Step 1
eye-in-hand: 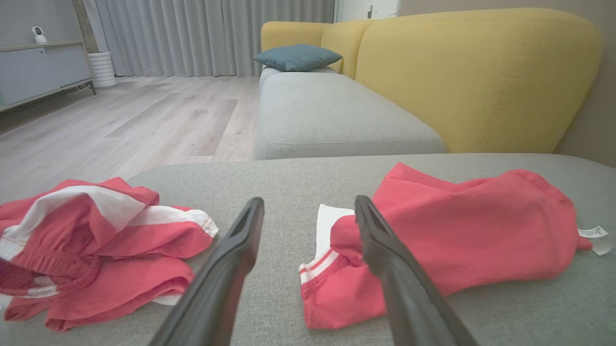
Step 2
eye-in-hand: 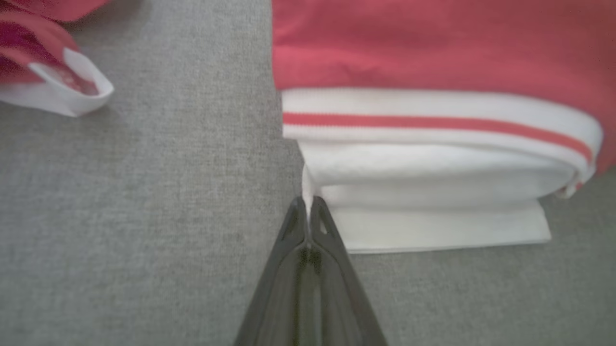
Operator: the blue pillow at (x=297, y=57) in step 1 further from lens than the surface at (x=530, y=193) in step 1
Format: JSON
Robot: {"value": true}
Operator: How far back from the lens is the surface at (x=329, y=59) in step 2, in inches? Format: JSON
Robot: {"value_in": 2.7}
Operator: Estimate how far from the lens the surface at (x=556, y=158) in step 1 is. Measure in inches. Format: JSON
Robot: {"value_in": 20.1}
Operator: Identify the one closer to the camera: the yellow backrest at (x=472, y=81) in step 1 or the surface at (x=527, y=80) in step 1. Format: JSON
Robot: {"value": "surface at (x=527, y=80) in step 1"}
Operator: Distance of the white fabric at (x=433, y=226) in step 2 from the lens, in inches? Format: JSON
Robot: {"value_in": 4.0}
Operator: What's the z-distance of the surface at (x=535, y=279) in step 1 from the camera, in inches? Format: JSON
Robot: {"value_in": 8.5}
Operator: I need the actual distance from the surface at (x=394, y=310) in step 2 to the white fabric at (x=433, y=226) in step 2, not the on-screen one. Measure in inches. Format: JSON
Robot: {"value_in": 1.5}
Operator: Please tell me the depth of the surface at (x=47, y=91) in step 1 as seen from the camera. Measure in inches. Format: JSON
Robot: {"value_in": 68.9}
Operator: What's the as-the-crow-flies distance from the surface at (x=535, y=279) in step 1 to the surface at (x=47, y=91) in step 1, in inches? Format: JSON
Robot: {"value_in": 113.6}
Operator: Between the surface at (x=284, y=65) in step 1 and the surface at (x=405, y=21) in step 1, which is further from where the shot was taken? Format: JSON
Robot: {"value": "surface at (x=284, y=65) in step 1"}
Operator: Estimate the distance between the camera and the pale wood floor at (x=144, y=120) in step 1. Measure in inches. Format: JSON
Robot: {"value_in": 67.1}
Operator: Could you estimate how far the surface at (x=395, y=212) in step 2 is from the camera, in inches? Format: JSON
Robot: {"value_in": 3.9}
